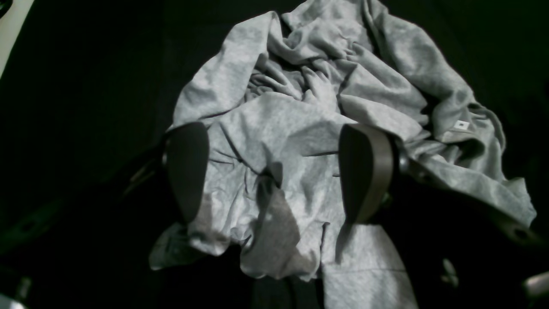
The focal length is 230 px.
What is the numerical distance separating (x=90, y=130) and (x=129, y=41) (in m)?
0.146

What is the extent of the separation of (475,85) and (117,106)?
48.8 cm

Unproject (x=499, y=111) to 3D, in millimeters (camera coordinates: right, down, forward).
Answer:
(302, -62, 314)

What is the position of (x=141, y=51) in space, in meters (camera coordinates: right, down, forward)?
(-0.194, -0.149, 0.327)

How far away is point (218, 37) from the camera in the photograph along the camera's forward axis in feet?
1.129

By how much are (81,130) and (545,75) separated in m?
0.651

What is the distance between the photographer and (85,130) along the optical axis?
27.6 centimetres

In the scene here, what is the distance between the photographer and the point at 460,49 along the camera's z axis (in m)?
0.361

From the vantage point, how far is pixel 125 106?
29.0 cm

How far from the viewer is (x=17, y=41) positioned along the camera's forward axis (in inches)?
12.40

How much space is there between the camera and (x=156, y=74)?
1.023ft

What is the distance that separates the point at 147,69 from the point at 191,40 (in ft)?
0.251

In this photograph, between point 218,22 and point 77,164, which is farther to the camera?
point 218,22

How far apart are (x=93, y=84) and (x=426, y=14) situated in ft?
1.695

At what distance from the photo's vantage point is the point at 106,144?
270 mm

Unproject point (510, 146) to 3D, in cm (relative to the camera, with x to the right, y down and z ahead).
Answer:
(29.5, -1.3, 29.2)

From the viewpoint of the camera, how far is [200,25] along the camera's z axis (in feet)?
1.160

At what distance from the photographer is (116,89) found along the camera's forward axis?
0.299 meters

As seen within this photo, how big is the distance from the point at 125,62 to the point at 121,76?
0.026 m
